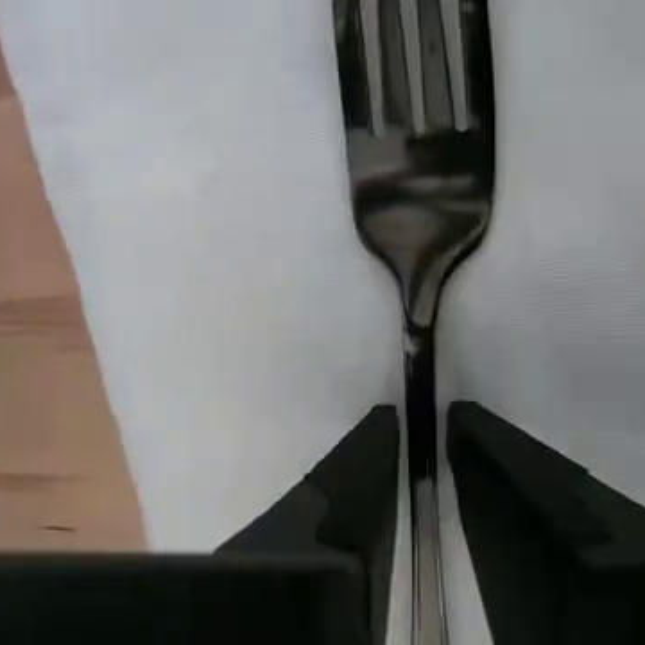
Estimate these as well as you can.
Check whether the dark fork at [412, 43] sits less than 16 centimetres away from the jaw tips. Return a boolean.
True
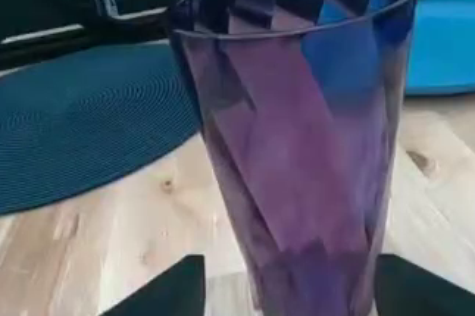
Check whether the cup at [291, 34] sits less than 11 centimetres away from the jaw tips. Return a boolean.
True
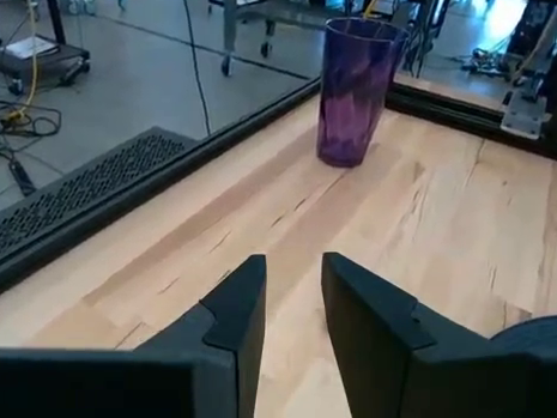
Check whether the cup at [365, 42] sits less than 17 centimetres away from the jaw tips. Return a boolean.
False
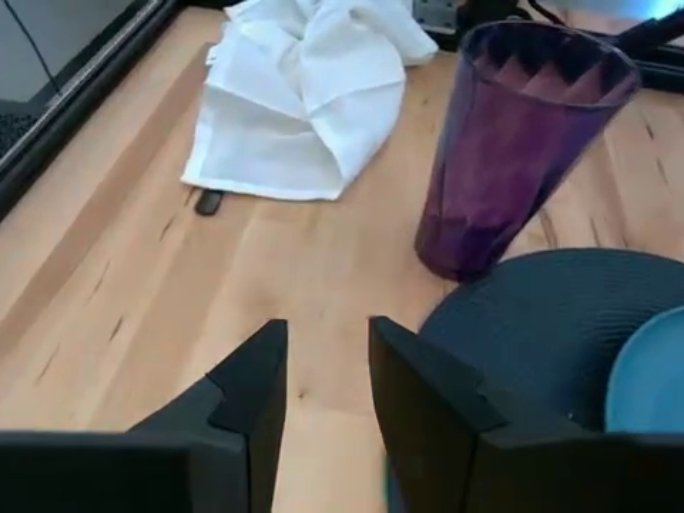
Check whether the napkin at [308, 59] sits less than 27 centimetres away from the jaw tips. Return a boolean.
False
